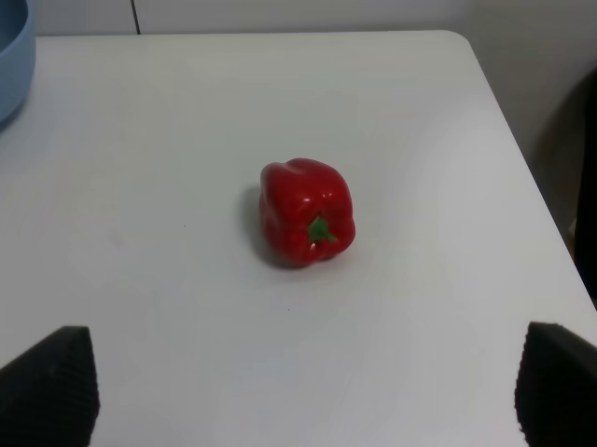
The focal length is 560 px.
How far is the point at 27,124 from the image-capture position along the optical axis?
0.544m

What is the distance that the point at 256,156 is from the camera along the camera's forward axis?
1.740ft

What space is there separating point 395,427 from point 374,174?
235 millimetres

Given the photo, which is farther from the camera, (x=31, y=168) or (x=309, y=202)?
(x=31, y=168)

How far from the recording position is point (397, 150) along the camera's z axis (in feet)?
1.789

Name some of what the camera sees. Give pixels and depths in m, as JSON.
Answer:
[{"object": "lobed red pepper", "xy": [307, 224], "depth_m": 0.420}]

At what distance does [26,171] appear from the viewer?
0.505m

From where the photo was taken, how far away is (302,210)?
0.414 meters

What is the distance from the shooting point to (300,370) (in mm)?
398

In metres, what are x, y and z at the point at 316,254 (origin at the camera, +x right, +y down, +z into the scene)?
(0.016, 0.021, 0.438)

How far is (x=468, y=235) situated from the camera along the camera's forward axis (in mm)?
482

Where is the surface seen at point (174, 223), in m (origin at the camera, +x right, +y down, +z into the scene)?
(-0.103, -0.004, 0.476)

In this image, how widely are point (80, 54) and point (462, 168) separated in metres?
0.421

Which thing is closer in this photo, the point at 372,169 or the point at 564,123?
the point at 372,169

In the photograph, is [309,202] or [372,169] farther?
[372,169]

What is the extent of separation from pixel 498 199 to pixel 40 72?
478mm

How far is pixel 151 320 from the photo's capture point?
41.8cm

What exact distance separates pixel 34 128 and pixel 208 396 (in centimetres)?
32.2
